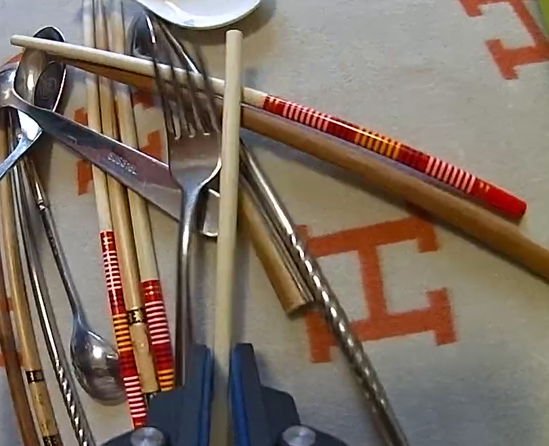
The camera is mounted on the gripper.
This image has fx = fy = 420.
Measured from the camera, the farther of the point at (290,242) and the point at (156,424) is the point at (290,242).
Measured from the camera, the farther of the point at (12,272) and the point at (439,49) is the point at (12,272).
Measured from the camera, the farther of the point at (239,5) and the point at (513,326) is the point at (239,5).
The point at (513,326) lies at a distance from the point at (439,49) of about 0.09 metres.
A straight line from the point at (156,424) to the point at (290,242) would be 0.07 metres long.
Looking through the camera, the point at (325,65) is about 0.14 metres away.
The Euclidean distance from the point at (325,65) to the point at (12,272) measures 0.16 metres.
